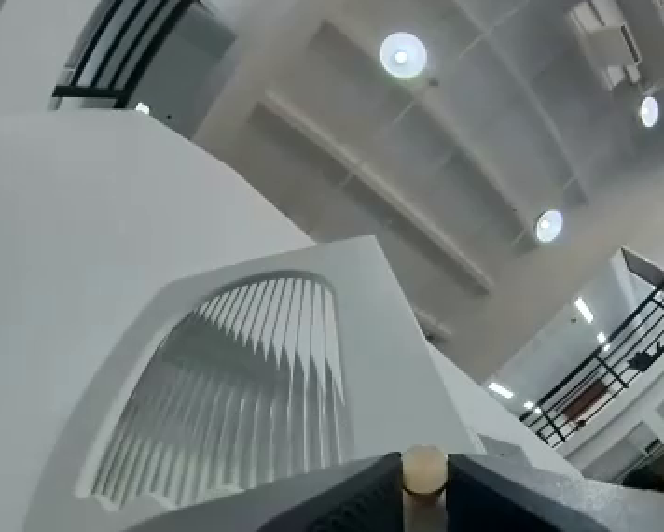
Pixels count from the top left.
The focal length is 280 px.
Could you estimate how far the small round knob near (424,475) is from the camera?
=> Roughly 87 millimeters.
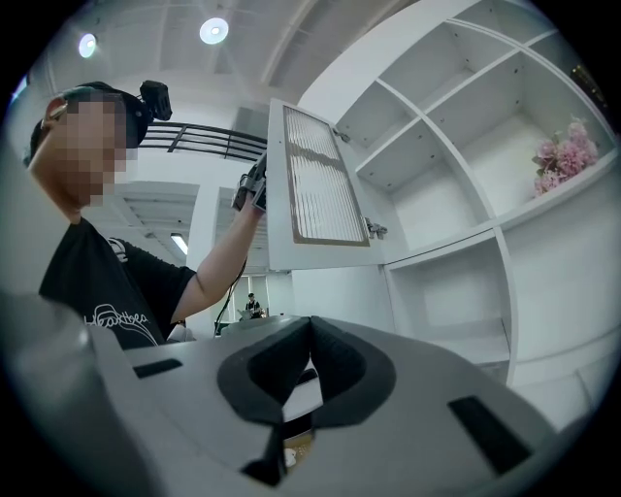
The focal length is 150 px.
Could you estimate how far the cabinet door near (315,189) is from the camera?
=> Roughly 331 millimeters.
